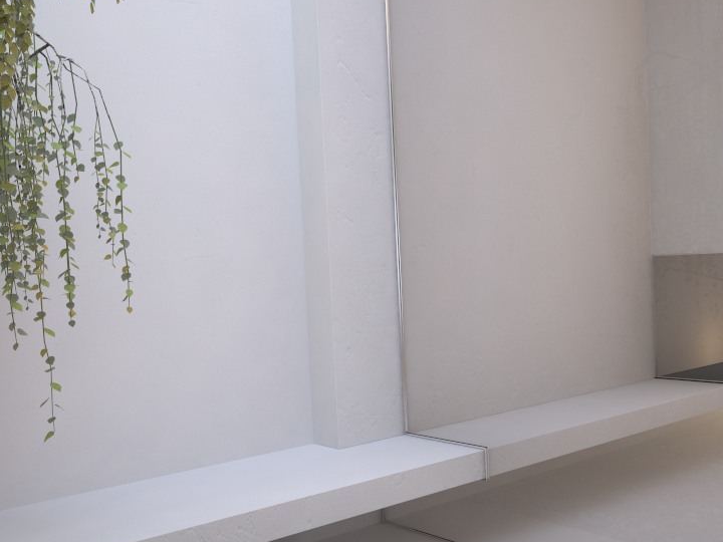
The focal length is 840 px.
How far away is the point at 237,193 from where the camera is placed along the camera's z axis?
130 inches

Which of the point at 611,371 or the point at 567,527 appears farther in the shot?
the point at 567,527

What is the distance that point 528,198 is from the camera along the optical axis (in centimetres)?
275

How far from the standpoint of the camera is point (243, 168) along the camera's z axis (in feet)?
10.8

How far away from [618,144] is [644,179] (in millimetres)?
148

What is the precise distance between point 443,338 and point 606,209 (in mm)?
936

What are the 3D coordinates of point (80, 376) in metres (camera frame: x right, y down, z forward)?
(-0.85, 0.34, 3.01)

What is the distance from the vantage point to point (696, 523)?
2201mm

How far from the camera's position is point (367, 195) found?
3.35m

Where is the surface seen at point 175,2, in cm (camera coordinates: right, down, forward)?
(-62, -91, 319)

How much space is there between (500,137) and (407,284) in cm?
76

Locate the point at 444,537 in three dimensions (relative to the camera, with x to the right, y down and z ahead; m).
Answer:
(0.33, 1.02, 3.22)

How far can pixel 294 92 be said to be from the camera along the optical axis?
3416 millimetres

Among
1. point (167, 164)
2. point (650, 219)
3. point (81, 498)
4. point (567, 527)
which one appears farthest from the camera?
point (167, 164)

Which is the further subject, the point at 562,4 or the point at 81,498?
the point at 81,498

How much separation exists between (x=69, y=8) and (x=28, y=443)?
4.46ft

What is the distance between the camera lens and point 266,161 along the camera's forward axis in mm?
3352

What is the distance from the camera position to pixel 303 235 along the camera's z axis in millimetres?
3413

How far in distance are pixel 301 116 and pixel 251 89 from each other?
7.7 inches

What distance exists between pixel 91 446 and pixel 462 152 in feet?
5.03

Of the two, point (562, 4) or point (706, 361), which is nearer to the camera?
point (706, 361)

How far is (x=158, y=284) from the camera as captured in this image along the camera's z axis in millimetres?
3143

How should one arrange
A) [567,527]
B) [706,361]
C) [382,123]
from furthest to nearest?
1. [382,123]
2. [567,527]
3. [706,361]
